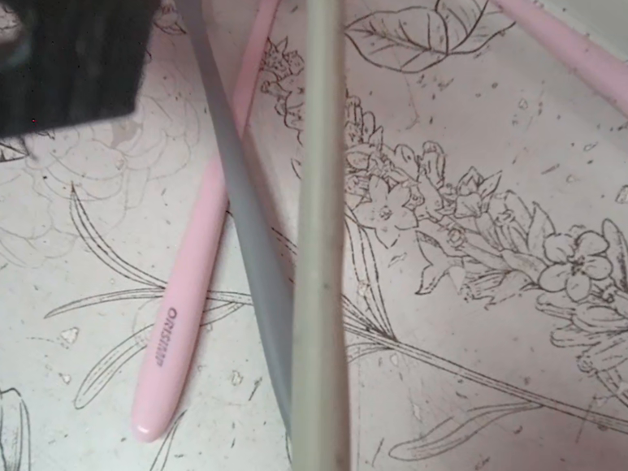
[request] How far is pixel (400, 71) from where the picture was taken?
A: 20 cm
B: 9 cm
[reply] A
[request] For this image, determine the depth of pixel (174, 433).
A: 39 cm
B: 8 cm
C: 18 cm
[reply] C
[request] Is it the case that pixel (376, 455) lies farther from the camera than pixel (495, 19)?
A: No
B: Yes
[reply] A
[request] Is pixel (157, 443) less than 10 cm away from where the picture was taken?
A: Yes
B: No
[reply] B
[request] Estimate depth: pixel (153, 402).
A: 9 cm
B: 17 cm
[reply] B
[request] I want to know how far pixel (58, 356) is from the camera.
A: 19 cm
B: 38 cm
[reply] A
